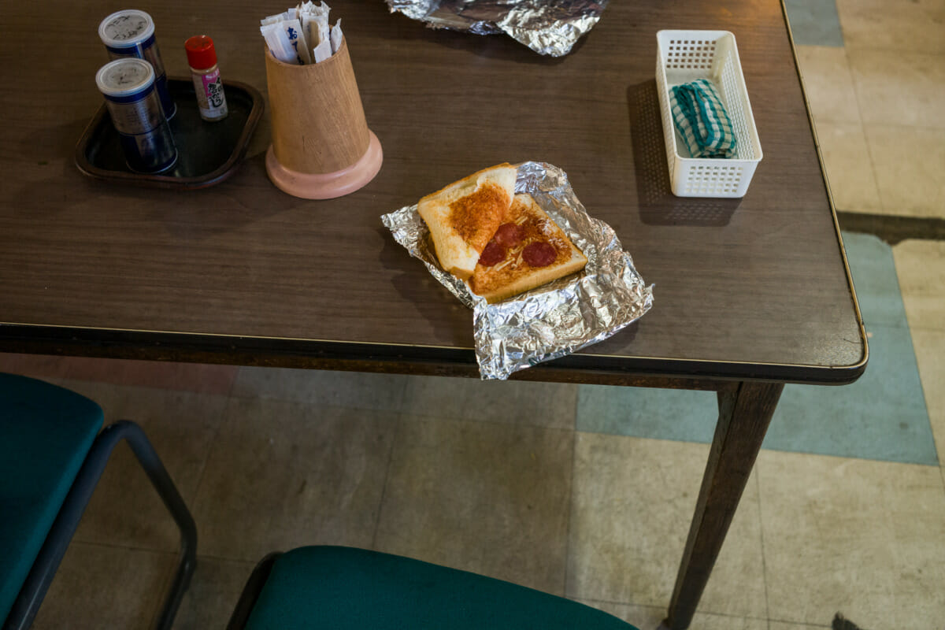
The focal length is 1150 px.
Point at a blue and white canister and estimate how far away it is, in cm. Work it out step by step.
Position in the image: (137, 114)
Edge pixels: (116, 60), (160, 172)
Size in the image = √((160 − 116)² + (172 − 60)²) = 120 px
Physical size ≈ 12.0 cm
Distance = focal length × physical size / size in the image = 1150 × 12.0 / 120 = 115.0 cm
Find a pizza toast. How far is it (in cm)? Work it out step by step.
Position in the image: (524, 253)
Edge pixels: (472, 291), (559, 227)
Size in the image = √((559 − 472)² + (291 − 227)²) = 108 px
Physical size ≈ 10.2 cm
Distance = focal length × physical size / size in the image = 1150 × 10.2 / 108 = 108.6 cm
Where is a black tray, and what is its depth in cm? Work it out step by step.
Position in the image: (189, 138)
Edge pixels: (75, 164), (257, 122)
Size in the image = √((257 − 75)² + (164 − 122)²) = 187 px
Physical size ≈ 19.7 cm
Distance = focal length × physical size / size in the image = 1150 × 19.7 / 187 = 121.1 cm
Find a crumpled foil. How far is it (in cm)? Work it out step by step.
Position in the image: (547, 303)
Edge pixels: (394, 239), (651, 302)
Size in the image = √((651 − 394)² + (302 − 239)²) = 265 px
Physical size ≈ 24.4 cm
Distance = focal length × physical size / size in the image = 1150 × 24.4 / 265 = 105.9 cm
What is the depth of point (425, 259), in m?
1.10
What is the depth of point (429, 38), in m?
1.34
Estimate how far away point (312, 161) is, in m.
1.14
